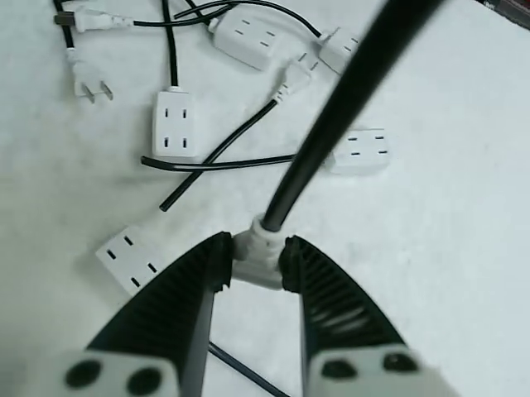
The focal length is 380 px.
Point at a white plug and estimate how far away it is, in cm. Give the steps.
Position in the image: (257, 265)
Edge pixels: (234, 249), (281, 252)
Apparent size = √((281 - 234)² + (252 - 249)²) = 47 px
True size ≈ 1.6 cm
Distance = focal length × true size / apparent size = 380 × 1.6 / 47 = 12.9 cm
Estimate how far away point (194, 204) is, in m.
0.259
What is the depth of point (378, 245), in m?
0.274
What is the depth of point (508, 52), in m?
0.372
